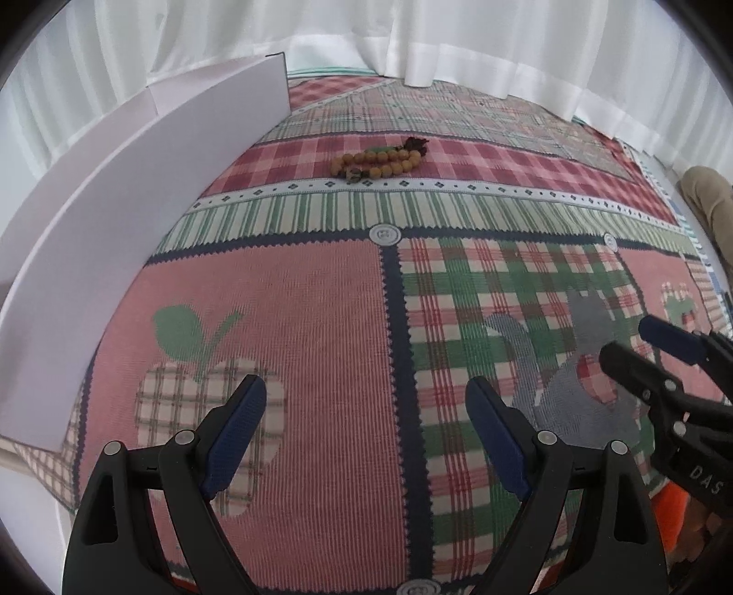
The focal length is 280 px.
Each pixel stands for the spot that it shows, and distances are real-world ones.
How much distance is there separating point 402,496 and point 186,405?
0.436 ft

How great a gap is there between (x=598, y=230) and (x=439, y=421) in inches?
10.38

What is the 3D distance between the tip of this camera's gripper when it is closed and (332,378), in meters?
0.027

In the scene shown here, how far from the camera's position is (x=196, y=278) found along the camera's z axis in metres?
0.184

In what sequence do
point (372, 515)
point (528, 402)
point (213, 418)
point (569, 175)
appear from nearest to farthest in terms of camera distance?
point (213, 418) < point (372, 515) < point (528, 402) < point (569, 175)

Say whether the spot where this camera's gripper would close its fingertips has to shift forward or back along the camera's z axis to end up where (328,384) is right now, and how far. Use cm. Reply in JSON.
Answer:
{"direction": "forward", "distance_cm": 1.9}

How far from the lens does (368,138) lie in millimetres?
277

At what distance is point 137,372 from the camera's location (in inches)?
5.76

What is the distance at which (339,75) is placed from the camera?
16.57 inches

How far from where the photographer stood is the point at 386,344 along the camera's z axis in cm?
16.1

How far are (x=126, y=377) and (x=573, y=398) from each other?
30.7 cm

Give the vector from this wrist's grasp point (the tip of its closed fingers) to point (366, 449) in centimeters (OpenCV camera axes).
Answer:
(0.1, 3.9, -0.1)

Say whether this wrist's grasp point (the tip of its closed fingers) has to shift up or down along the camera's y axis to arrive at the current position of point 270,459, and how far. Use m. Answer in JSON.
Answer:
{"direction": "down", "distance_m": 0.047}

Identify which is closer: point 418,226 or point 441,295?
point 441,295

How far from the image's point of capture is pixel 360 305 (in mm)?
174

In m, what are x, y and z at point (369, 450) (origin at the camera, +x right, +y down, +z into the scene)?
(0.003, 0.074, 0.130)

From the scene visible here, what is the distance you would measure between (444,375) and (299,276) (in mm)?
111

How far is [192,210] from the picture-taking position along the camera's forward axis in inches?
8.80

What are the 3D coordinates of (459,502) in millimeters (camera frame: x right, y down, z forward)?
(48, 101, 111)

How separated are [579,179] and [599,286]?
18.8 cm

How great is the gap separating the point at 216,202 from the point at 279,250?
0.329 feet

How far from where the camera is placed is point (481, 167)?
0.843 ft

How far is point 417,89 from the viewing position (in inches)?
14.95

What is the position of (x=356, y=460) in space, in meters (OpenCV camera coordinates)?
(-0.004, 0.079, 0.127)

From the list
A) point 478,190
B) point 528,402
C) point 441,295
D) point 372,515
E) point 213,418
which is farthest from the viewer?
point 478,190

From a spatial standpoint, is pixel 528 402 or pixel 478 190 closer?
pixel 528 402

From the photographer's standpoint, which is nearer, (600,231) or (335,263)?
(335,263)
